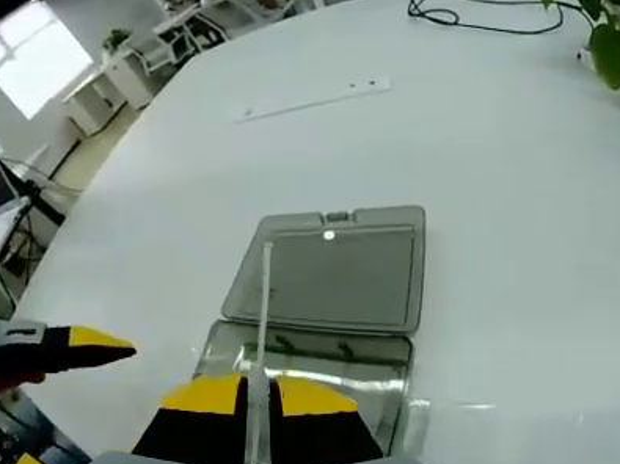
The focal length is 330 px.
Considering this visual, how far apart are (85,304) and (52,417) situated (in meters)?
0.187

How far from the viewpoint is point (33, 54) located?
3.066 meters

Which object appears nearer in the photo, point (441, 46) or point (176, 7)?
point (441, 46)

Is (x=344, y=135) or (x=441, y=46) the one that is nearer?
(x=344, y=135)

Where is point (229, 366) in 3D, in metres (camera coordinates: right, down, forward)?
(-0.064, 0.113, 0.255)

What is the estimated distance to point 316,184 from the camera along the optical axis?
1.253ft

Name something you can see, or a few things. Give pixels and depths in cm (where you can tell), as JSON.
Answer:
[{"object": "open box", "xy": [346, 271], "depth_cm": 27.1}, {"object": "clear divider", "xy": [266, 301]}]

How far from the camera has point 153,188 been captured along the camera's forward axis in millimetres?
535

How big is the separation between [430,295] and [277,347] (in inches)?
5.35

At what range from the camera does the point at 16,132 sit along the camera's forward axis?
10.028ft

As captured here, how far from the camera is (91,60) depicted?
3.938 meters

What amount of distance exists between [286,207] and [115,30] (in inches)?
171.92

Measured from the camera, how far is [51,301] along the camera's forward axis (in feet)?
1.512

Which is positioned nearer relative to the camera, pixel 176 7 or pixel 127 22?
pixel 176 7

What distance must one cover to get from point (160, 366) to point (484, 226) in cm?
34.4

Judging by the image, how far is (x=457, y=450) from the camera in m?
0.174

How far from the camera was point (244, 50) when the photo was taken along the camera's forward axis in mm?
839

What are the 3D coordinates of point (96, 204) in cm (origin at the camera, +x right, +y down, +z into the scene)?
(-45.9, -6.0, 61.0)
